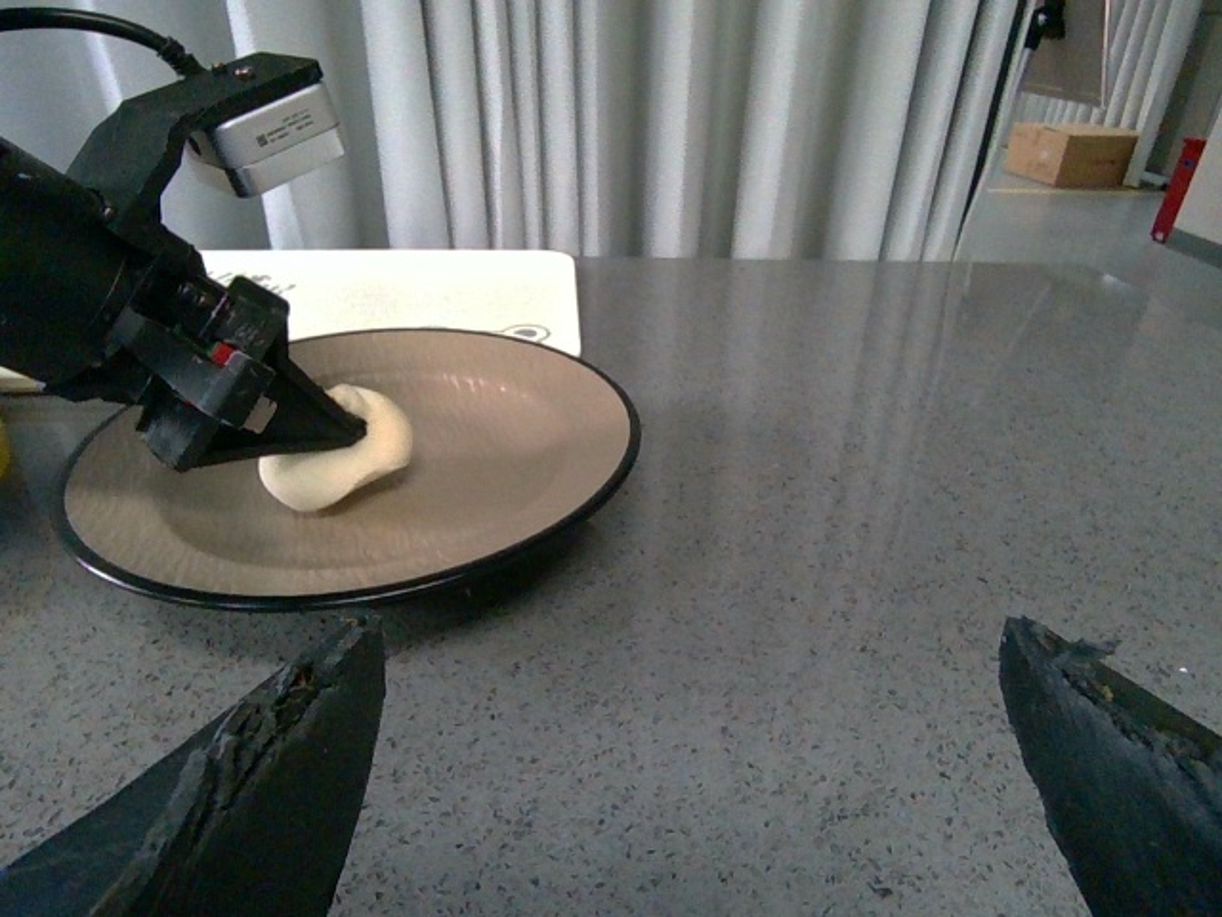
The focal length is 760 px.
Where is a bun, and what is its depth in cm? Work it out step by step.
Position in the image: (361, 455)
Edge pixels: (289, 507), (392, 402)
Apparent span = sqrt((392 - 289)^2 + (507 - 402)^2) = 147 px
Real span: about 6.1 cm
Distance = focal length * real span / apparent span = 760 * 6.1 / 147 = 31.5 cm
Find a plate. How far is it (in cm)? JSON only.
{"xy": [506, 447], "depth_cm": 34.7}
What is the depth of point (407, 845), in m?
0.204
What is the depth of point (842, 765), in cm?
22.8
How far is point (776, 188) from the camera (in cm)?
69.8
